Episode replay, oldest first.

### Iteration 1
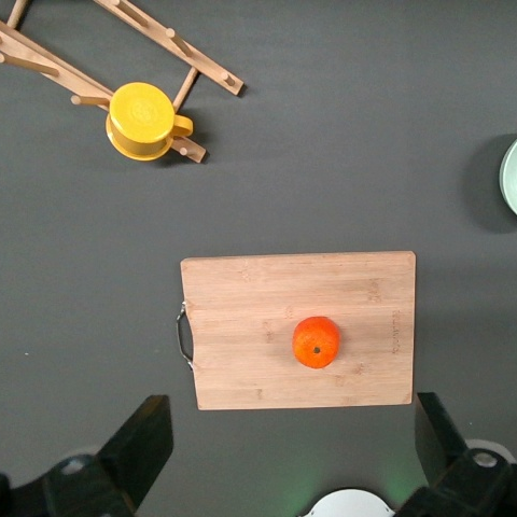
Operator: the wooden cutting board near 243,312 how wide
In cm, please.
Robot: 32.5 centimeters

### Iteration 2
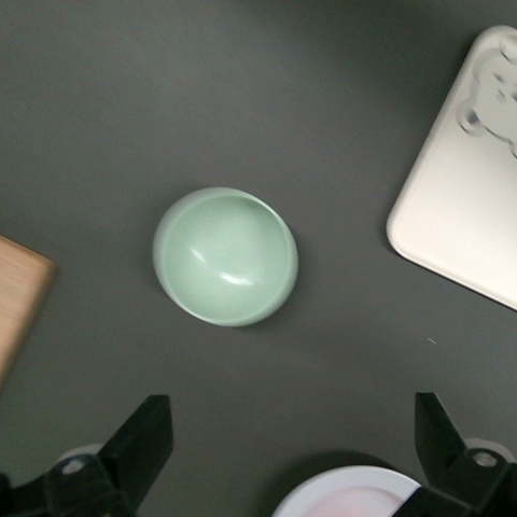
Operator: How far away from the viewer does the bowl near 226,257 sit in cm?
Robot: 45.4 centimeters
